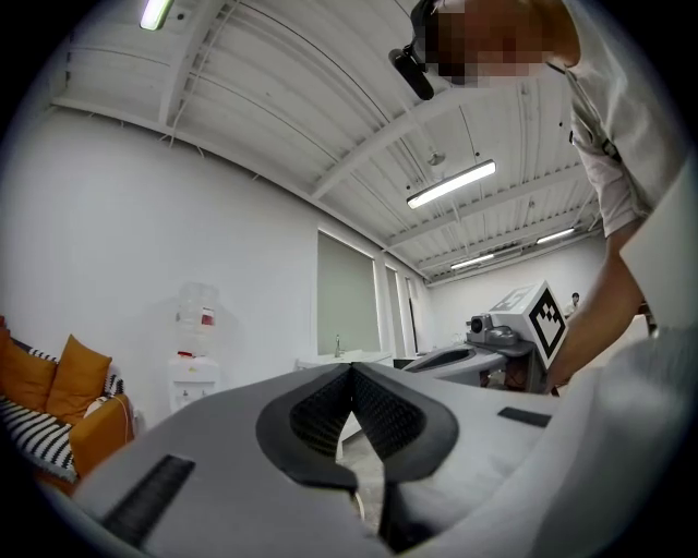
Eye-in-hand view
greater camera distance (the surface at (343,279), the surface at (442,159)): the surface at (343,279)
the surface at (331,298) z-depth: 7.1 feet
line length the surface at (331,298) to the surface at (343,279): 1.4 feet
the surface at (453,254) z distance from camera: 13.1 feet
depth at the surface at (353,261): 9.3 feet
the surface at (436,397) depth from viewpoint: 0.2 feet
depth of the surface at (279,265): 5.4 feet
